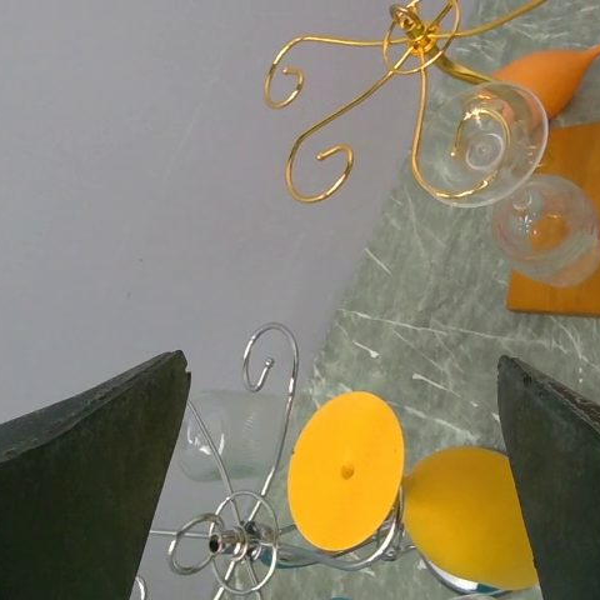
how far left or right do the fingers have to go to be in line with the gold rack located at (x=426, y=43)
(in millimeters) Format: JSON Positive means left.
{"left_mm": -46}
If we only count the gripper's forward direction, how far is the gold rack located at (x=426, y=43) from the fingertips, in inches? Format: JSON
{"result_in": 10.5}
